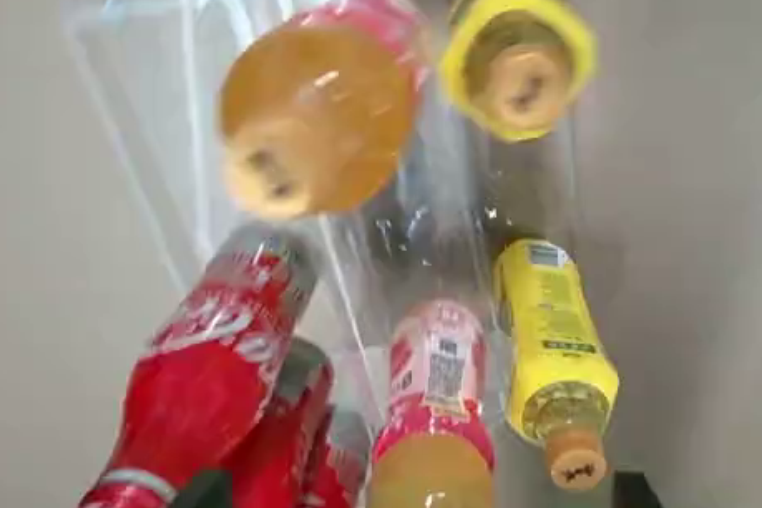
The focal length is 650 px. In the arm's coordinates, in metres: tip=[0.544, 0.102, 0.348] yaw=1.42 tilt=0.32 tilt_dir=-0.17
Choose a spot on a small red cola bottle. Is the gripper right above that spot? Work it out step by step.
Small red cola bottle: pixel (201, 381)
Going straight down, the gripper lands at: (459, 135)
Gap right in the picture ~ -0.092 m
Gap up in the picture ~ -0.027 m
Picture right, in the arm's axes = (cos(yaw), sin(yaw)) = (cos(1.42), sin(1.42)) = (0.150, 0.989)
Picture up, in the arm's axes = (-sin(yaw), cos(yaw)) = (-0.989, 0.150)
Move = gap right * picture right + gap up * picture up = -0.092 * (0.150, 0.989) + (-0.027) * (-0.989, 0.150) = (0.013, -0.095) m
Target = tip + move = (0.544, 0.102) + (0.013, -0.095) = (0.557, 0.007) m
Length of the move = sqrt(0.013**2 + (-0.095)**2) = 0.096 m
Lined up (within 0.02 m)? 0.096 >= 0.02, so no
